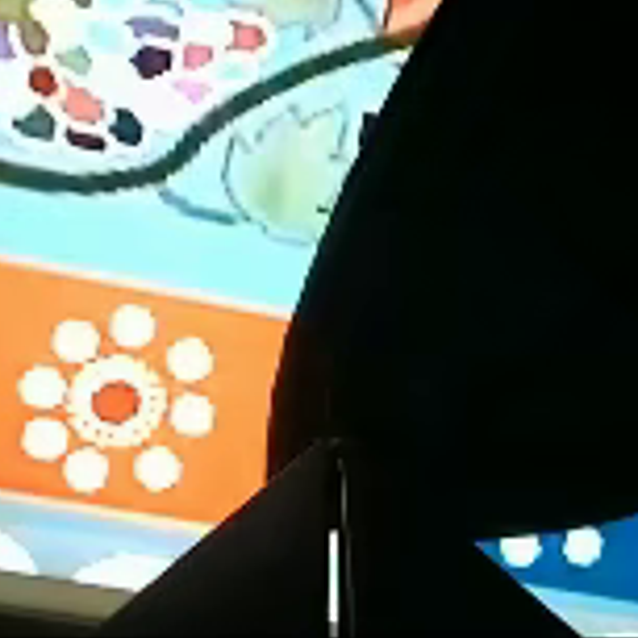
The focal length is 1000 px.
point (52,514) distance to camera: 314 millimetres.
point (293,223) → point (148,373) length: 67 millimetres.
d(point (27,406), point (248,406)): 69 millimetres.
